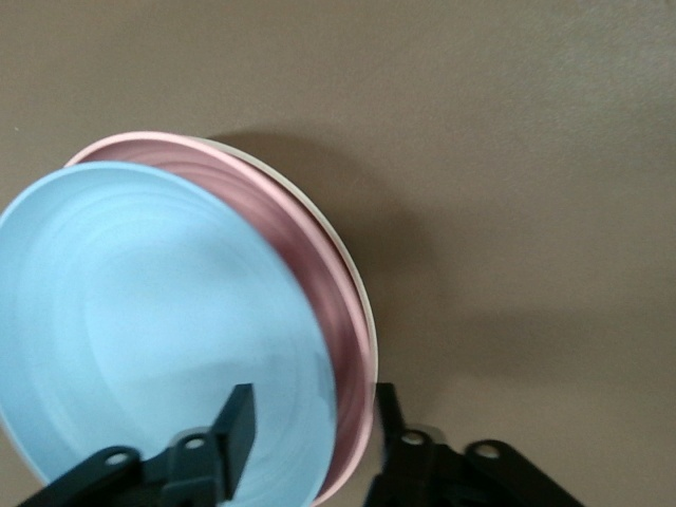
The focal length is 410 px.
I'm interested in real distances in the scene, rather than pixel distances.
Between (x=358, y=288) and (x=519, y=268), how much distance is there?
0.073 m

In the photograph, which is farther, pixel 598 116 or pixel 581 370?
pixel 581 370

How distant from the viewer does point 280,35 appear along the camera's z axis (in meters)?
0.188

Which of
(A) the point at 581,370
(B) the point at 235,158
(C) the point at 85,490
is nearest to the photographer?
(C) the point at 85,490

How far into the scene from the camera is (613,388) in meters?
0.176

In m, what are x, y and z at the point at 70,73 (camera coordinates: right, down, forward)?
(-0.151, -0.102, 0.227)

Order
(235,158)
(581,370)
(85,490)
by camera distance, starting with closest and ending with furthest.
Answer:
(85,490) → (235,158) → (581,370)

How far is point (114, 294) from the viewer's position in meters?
0.198

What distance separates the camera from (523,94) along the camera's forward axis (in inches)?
6.45

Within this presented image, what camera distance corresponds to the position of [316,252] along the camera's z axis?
15.3 centimetres

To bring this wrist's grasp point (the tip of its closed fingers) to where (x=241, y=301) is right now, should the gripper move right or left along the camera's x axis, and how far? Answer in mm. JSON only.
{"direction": "left", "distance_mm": 33}

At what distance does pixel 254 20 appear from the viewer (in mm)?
190

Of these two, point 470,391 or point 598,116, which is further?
point 470,391

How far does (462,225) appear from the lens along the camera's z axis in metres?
0.181

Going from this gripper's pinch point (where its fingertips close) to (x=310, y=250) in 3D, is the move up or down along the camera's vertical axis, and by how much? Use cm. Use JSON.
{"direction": "up", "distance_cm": 6.1}

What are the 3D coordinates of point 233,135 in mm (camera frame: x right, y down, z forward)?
(-53, -60, 204)

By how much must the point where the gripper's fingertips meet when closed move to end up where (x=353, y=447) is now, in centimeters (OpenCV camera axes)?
(1.6, 1.8, 0.2)

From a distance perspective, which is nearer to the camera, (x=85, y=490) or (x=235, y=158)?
(x=85, y=490)

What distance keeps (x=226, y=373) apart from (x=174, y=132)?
0.127 meters

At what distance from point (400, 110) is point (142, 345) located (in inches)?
6.61

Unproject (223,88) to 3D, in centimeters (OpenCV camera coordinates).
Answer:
(-5.8, -8.3, 20.1)

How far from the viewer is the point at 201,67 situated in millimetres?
203

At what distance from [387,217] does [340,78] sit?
0.066 metres

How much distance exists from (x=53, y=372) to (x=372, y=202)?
0.179 m

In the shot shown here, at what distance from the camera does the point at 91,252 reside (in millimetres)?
188

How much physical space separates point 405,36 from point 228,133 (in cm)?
9.5

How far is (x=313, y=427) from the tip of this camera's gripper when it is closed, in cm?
1.4
